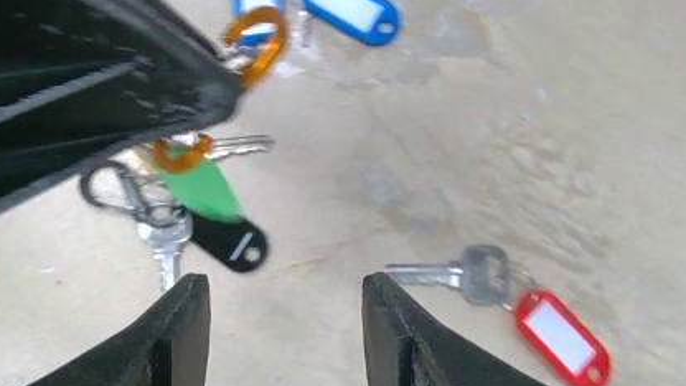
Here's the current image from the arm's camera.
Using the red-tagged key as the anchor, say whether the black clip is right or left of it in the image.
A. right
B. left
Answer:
B
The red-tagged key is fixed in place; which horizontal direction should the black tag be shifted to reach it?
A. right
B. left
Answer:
A
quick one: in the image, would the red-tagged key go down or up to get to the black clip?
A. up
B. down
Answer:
A
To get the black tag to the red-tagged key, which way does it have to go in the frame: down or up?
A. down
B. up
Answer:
A
